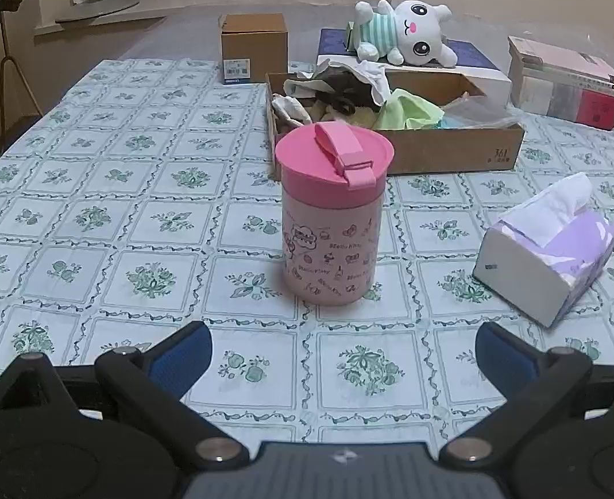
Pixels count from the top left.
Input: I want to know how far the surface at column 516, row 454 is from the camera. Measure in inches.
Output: 2.4 inches
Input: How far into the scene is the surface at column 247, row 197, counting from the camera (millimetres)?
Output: 486 millimetres
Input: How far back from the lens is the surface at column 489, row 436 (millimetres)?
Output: 63 millimetres
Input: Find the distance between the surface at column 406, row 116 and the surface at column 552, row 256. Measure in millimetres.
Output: 294 millimetres
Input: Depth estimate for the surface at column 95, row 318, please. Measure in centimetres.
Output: 35.4 centimetres
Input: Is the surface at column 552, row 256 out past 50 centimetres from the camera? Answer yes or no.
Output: no
